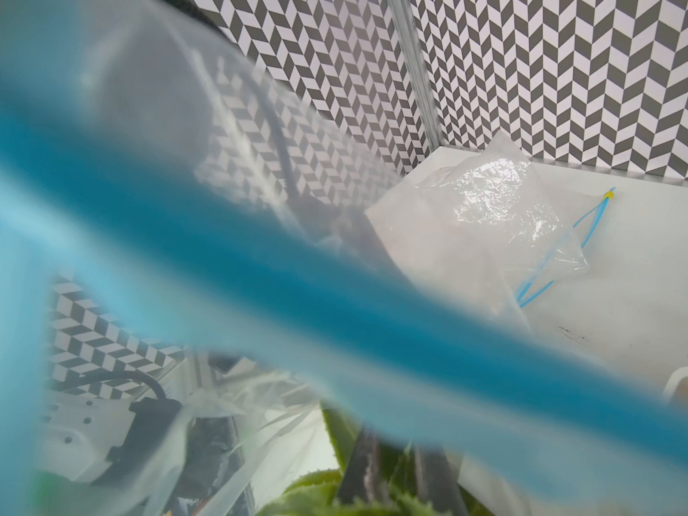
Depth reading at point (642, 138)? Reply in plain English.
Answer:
I'd estimate 15.4 inches.
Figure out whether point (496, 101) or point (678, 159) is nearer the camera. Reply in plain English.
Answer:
It looks like point (678, 159) is nearer.
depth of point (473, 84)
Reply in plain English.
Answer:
It's 23.0 inches away.
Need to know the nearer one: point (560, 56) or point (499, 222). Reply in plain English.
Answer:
Point (499, 222) is nearer.
